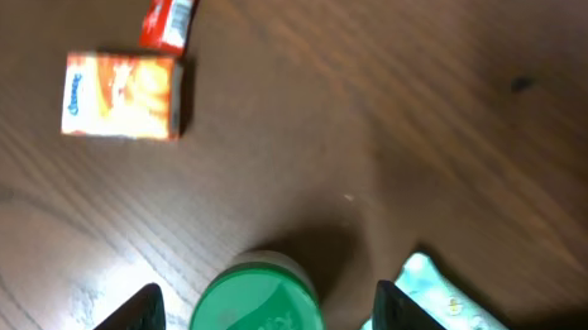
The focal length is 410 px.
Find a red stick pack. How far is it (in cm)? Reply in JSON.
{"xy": [165, 28], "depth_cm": 28.8}
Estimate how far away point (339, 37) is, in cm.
29.1
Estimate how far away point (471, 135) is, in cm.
28.1
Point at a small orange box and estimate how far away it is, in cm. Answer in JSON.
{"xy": [123, 89], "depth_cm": 26.2}
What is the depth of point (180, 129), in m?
0.29
